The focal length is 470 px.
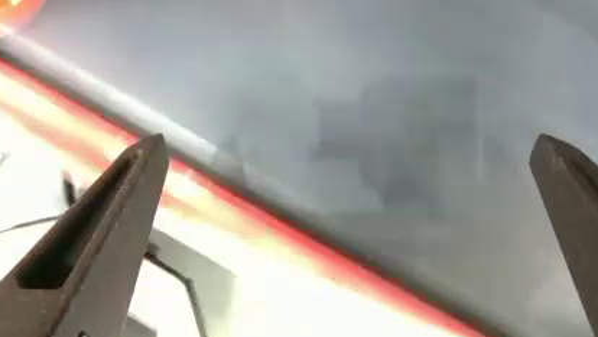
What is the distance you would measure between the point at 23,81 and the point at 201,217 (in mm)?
83

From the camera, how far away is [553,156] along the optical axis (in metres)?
0.117

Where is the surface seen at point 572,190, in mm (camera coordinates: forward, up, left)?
(107, -5, -63)

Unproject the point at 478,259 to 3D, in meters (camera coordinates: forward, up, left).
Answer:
(0.195, -0.038, -0.075)

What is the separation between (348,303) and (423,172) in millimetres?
62

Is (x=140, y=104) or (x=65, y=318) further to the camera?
(x=140, y=104)

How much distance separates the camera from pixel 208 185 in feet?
0.604

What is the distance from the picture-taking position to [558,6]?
0.734ft

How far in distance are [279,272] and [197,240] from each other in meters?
0.038

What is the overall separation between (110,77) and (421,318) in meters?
0.153

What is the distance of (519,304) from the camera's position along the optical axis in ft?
0.637

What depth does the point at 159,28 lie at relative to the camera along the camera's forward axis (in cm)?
19.2

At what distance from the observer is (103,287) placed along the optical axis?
91mm

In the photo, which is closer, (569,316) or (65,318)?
(65,318)

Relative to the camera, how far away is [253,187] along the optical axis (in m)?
0.186

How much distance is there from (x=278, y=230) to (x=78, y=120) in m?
0.086

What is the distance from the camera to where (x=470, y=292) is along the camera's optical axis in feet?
0.629

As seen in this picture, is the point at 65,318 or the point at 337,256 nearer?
the point at 65,318

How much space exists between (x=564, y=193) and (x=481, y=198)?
0.090 metres

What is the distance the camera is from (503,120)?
0.683 ft

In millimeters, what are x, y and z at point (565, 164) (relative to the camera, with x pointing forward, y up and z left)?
(111, 1, -64)
